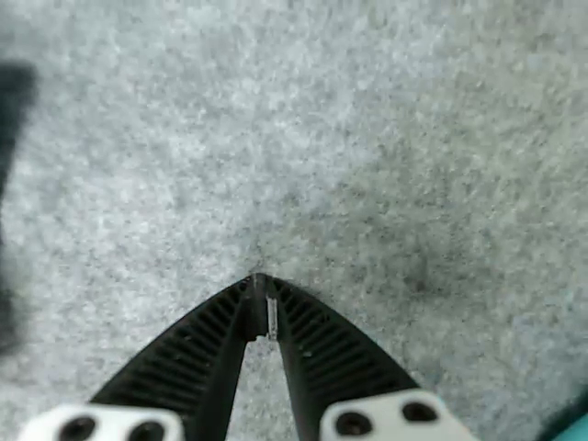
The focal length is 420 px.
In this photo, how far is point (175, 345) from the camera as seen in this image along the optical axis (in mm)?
96

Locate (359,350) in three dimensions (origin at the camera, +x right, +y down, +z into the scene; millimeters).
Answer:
(17, 31, 94)

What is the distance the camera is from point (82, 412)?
7.5 cm

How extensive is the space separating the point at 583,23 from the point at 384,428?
0.117 m

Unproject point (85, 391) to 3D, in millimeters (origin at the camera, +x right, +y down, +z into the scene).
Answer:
(-71, 63, 150)

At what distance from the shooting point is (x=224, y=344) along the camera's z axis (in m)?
0.098

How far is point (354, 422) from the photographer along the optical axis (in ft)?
0.248

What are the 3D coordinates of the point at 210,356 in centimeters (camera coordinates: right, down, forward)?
(-1.6, 3.2, 9.3)

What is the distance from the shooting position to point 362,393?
0.270 ft

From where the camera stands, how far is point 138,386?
3.34 inches

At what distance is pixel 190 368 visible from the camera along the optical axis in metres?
0.090

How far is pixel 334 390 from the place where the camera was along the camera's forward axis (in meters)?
0.084

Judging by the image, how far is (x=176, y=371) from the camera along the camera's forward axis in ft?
0.291
